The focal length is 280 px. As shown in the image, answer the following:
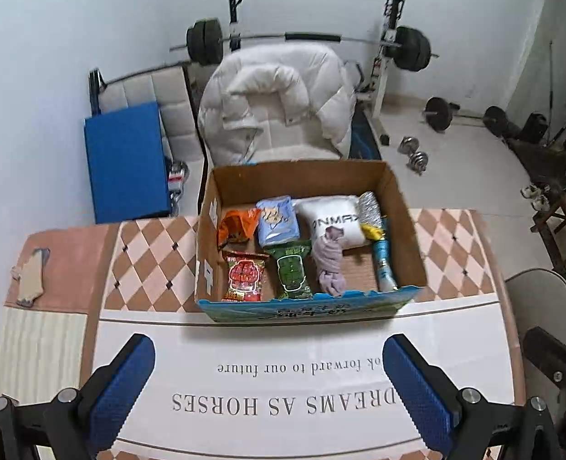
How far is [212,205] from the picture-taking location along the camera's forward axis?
45.1 cm

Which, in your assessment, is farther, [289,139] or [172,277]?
[289,139]

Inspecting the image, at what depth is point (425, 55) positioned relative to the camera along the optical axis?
1219mm

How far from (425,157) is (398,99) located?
76.2cm

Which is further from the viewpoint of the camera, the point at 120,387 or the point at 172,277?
the point at 172,277

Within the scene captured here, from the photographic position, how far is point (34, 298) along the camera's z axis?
413 millimetres

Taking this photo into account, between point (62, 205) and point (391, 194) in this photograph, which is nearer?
point (391, 194)

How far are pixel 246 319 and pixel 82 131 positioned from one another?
2.769 ft

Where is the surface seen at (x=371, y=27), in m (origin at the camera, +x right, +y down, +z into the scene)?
(0.595, -1.336, 1.418)

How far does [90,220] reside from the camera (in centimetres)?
79.8

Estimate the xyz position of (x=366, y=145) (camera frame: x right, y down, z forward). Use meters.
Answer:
(0.455, -0.466, 1.440)

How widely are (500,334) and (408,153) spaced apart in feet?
4.74

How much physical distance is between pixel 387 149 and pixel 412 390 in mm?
1768

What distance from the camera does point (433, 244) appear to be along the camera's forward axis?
49.3 centimetres

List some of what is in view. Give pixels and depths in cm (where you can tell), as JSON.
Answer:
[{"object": "white pouch", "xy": [333, 220]}, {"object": "light blue packet", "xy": [276, 222], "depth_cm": 47.0}, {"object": "teal tube", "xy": [383, 259], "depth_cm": 43.5}, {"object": "open cardboard box", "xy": [406, 222], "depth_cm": 40.4}, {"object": "lilac knotted cloth", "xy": [331, 263], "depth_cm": 40.4}, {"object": "red packet", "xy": [244, 276], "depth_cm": 41.2}]

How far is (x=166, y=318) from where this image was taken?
1.352ft

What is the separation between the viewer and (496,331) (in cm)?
38.9

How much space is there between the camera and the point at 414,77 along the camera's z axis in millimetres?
1755
